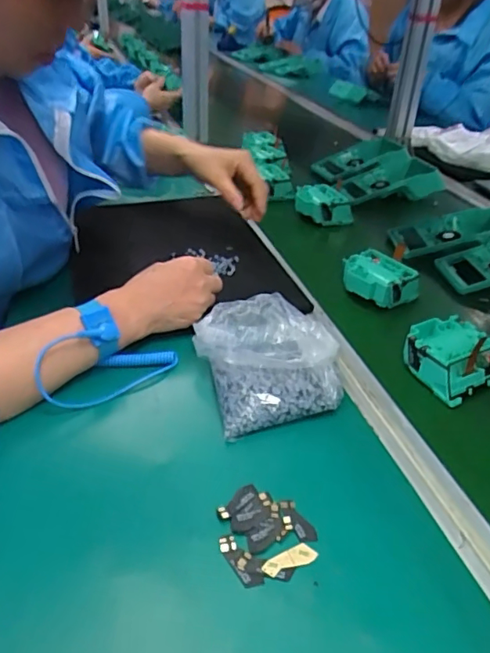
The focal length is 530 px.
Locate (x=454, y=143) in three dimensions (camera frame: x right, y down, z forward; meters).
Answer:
(0.481, -0.420, 1.210)

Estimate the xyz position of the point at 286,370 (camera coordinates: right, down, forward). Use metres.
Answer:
(0.037, 0.040, 0.470)

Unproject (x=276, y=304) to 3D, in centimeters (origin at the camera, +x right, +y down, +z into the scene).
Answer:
(3.2, -2.3, 53.7)

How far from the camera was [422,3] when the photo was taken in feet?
4.517

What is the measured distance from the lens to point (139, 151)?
74.7 centimetres

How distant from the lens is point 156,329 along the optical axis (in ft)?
1.729

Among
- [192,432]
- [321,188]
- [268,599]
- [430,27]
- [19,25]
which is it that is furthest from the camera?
[430,27]

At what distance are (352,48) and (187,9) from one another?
1.912m

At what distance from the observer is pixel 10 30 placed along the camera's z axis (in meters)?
0.400

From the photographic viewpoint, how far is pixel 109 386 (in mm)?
479

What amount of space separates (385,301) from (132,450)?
328 millimetres

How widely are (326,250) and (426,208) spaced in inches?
9.19

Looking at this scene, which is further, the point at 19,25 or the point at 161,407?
the point at 161,407

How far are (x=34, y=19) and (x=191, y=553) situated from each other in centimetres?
46.3

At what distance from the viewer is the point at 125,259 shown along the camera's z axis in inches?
26.60

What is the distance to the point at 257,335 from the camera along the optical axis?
1.504 ft

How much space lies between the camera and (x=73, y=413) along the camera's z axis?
45.2 cm

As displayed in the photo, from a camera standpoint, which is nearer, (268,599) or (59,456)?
(268,599)

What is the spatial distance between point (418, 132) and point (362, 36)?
1.478m

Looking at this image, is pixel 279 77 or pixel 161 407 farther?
pixel 279 77

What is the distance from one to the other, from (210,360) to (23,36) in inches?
11.82

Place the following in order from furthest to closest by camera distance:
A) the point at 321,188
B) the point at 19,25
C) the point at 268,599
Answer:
the point at 321,188 > the point at 268,599 > the point at 19,25

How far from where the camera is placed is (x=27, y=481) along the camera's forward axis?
0.520m
